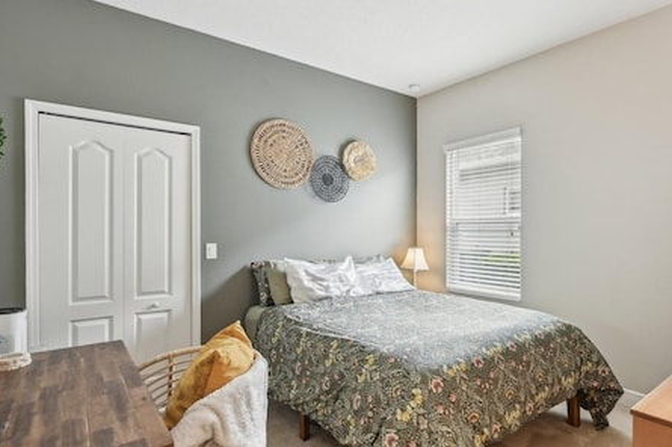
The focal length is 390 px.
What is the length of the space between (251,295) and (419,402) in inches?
78.9

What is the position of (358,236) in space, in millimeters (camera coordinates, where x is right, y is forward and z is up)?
(251, 3902, -132)

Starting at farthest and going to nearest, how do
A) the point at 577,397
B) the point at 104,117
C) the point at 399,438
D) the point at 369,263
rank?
the point at 369,263
the point at 104,117
the point at 577,397
the point at 399,438

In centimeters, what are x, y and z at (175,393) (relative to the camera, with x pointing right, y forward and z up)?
(-56, 147, -61)

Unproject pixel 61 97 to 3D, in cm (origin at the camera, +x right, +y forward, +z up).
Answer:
(-168, 272, 78)

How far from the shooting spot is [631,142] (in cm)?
255

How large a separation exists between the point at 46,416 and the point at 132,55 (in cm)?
248

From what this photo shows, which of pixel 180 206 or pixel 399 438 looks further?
pixel 180 206

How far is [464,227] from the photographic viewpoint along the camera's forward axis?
377 cm

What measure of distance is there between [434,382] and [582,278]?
75.1 inches

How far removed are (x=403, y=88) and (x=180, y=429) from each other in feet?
12.0

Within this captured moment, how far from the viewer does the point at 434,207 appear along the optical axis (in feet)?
13.5

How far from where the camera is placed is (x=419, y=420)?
5.12ft

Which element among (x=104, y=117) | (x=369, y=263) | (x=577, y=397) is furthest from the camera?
(x=369, y=263)

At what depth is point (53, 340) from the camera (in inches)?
104

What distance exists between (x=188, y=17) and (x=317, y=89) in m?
1.16

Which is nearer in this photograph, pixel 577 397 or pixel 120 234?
pixel 577 397

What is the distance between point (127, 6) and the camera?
9.44ft

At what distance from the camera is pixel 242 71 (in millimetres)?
3335

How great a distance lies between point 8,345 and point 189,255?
1.18 metres

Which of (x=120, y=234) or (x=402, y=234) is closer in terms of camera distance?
(x=120, y=234)

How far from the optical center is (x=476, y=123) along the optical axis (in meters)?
3.63

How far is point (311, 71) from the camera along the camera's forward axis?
366cm
